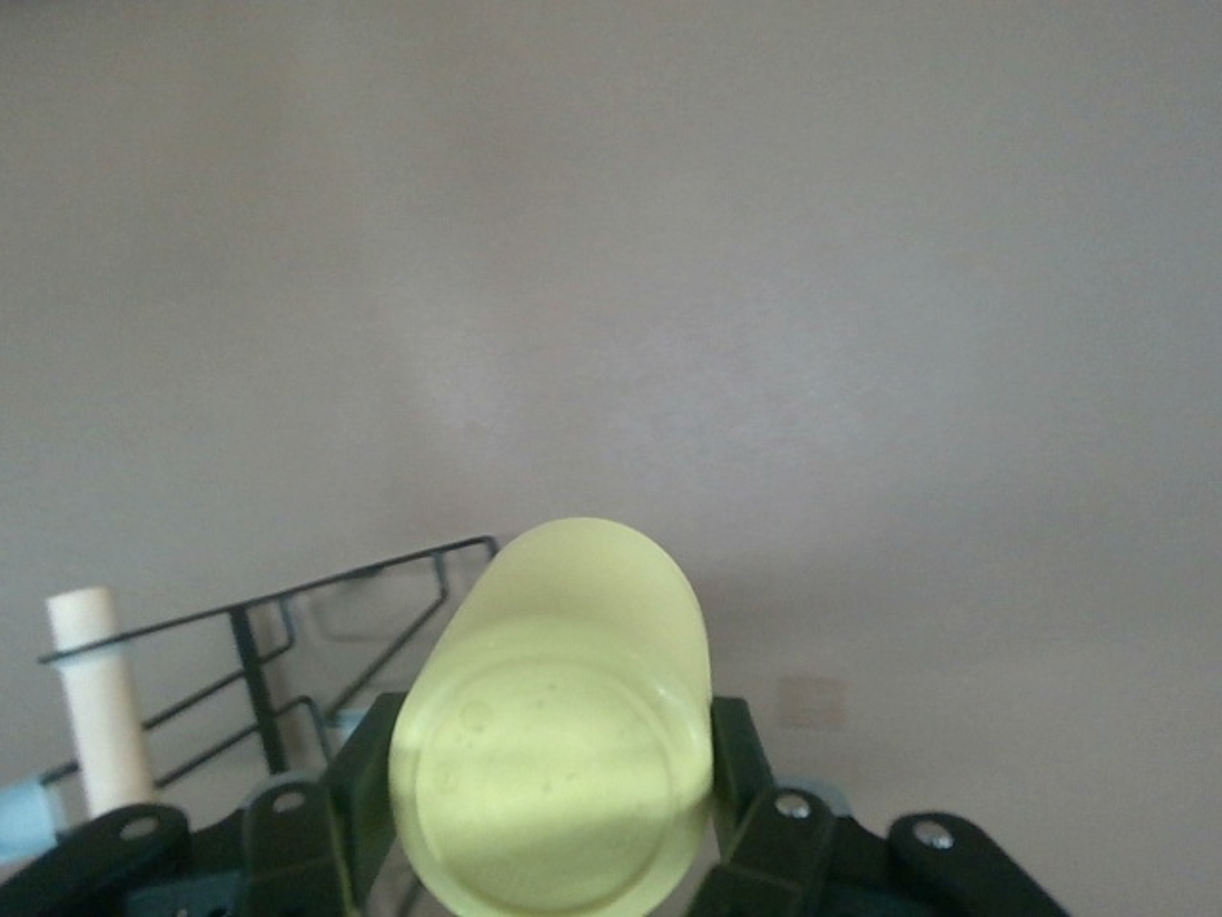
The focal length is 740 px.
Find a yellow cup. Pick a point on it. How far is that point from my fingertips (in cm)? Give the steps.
Where the fingertips would meet: at (567, 730), depth ≈ 16.4 cm
Yellow cup: at (554, 749), depth ≈ 13.2 cm
Forward = object depth - fingertip depth = 13.2 - 16.4 = -3.2 cm
Right of the fingertips ≈ 0.0 cm
Down from the fingertips ≈ -0.8 cm
Straight-line distance = √(forward² + right² + down²) = √((-3.2)² + 0.0² + (-0.8)²) = 3.3 cm
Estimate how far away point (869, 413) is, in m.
0.339
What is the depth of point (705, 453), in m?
0.344
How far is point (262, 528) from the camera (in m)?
0.360
